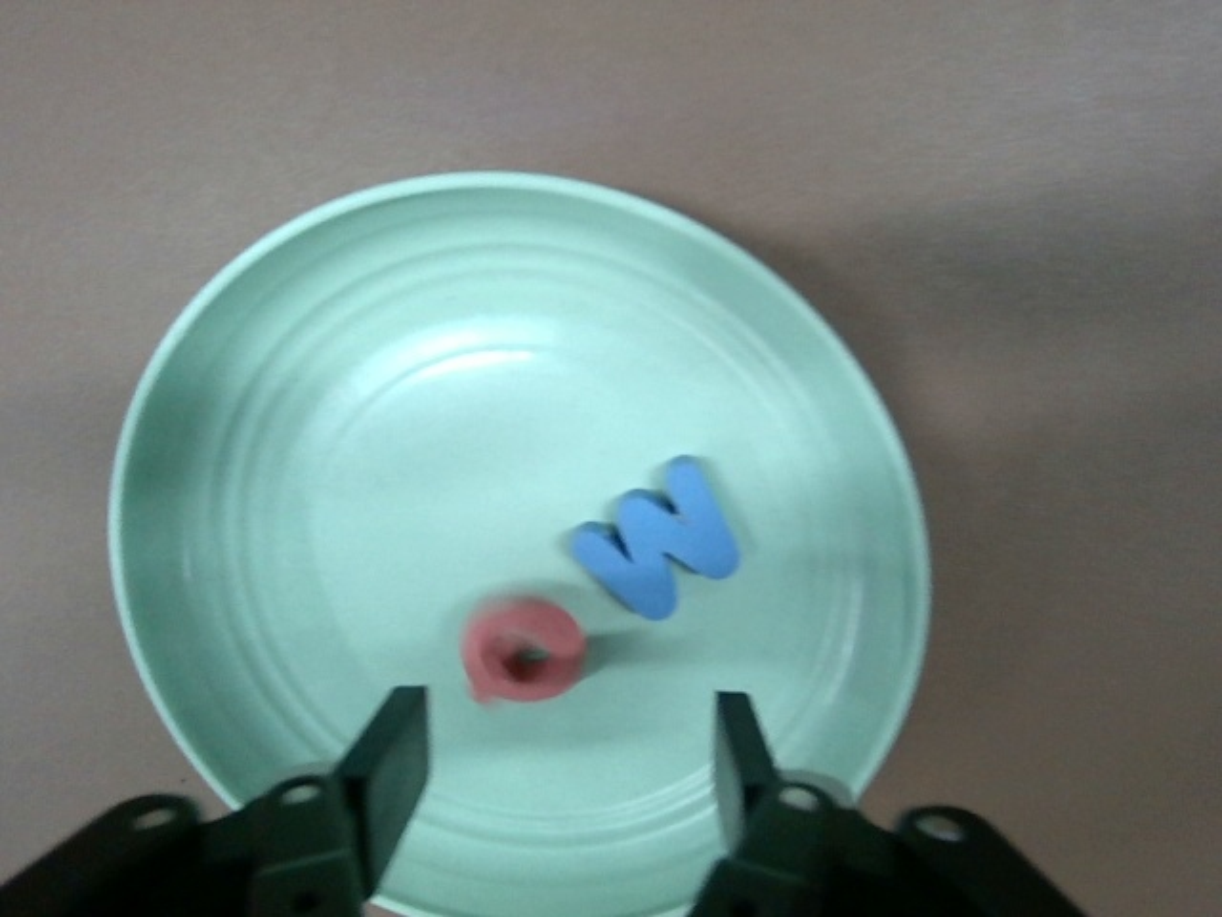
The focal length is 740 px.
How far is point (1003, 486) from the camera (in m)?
0.187
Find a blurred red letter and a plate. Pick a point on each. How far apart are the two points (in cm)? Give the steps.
Blurred red letter: pixel (526, 654), depth ≈ 20.2 cm
Plate: pixel (287, 421), depth ≈ 19.6 cm
Offset in the image plane ≈ 8.9 cm
Depth offset = 20.2 - 19.6 = 0.6 cm
Total distance = √(offset in the image plane² + depth offset²) = √(8.9² + 0.6²) = 8.9 cm
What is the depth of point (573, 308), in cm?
18.1
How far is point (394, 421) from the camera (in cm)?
19.4
